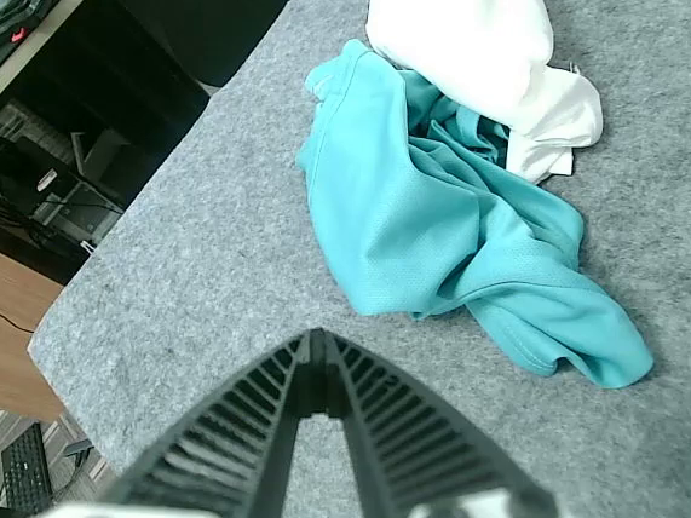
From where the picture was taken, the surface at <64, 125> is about 164.4 cm away.
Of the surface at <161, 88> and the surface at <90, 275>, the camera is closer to the surface at <90, 275>.
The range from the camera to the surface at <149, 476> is 8.7 cm.
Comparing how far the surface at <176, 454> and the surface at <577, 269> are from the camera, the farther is the surface at <577, 269>.
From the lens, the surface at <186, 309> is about 37.2 cm away.
